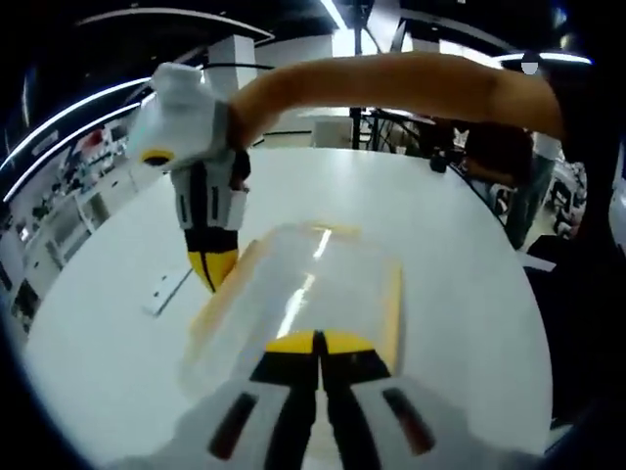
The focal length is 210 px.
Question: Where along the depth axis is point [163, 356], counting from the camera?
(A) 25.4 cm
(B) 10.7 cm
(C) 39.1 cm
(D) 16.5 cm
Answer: (D)

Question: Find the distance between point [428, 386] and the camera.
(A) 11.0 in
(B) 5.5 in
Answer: (B)

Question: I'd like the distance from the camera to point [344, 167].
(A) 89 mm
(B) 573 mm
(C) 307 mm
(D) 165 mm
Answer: (B)

